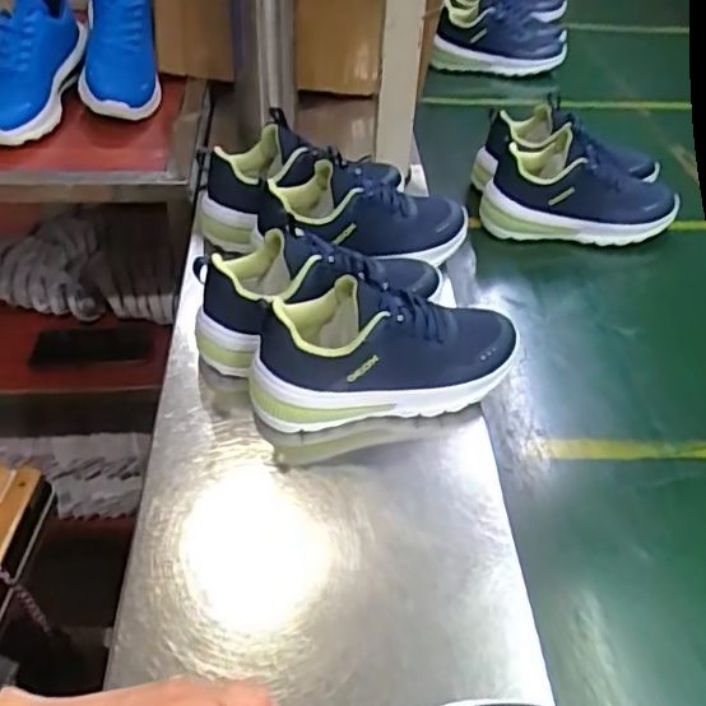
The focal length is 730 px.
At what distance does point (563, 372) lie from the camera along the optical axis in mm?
693

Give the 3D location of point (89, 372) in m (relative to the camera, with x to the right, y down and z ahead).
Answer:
(-0.367, 0.028, 1.016)

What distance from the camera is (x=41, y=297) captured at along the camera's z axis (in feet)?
3.55

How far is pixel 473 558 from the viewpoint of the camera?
19.75 inches

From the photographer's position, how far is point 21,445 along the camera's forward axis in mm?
1159

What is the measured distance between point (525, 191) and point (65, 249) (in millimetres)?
732

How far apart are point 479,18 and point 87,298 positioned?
770 millimetres

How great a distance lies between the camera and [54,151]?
871 mm

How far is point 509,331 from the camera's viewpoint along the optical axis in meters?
0.61

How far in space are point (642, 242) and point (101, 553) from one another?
0.93 m

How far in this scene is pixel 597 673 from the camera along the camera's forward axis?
474 mm

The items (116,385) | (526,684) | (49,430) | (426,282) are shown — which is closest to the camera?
(526,684)

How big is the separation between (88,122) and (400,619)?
73.3 centimetres

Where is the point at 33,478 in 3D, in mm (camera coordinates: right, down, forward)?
(-361, 142, 823)

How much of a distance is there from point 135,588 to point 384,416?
0.738ft

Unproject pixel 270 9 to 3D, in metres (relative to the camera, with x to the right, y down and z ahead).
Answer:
(-0.103, -0.430, 0.911)

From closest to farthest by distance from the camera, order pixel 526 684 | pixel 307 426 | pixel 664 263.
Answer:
pixel 526 684
pixel 307 426
pixel 664 263

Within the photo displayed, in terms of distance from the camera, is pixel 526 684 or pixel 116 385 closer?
pixel 526 684

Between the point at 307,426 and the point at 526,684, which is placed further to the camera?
the point at 307,426

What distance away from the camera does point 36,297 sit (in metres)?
1.08

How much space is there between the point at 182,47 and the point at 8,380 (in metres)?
0.57

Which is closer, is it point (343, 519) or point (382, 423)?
point (343, 519)

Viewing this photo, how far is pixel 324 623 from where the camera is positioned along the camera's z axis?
466 millimetres
